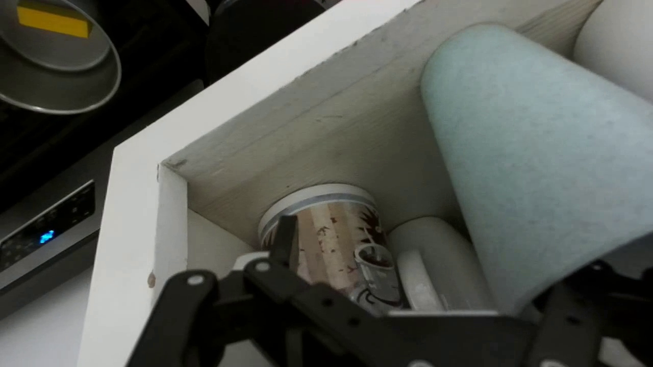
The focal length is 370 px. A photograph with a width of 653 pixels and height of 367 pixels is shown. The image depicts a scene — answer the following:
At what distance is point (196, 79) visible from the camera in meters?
0.61

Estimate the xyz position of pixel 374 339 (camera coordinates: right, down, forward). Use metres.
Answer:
(0.009, 0.031, 0.077)

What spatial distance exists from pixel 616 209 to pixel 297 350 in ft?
0.31

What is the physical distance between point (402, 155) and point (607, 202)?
14.2 centimetres

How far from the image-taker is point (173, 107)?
0.60m

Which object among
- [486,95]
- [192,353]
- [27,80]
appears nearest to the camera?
[192,353]

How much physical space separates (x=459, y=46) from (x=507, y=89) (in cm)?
4.2

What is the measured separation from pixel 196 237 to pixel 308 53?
121 millimetres

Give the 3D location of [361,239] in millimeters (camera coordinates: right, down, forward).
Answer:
(19, 32, 223)

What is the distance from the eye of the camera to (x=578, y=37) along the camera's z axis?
7.81 inches

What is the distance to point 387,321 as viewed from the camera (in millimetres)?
89

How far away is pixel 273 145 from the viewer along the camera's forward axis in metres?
0.21

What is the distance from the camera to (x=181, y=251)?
0.18 metres

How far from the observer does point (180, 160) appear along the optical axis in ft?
0.66

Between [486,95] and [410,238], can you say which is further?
[410,238]

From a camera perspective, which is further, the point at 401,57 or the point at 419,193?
the point at 419,193

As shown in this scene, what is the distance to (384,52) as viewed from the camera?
182 mm
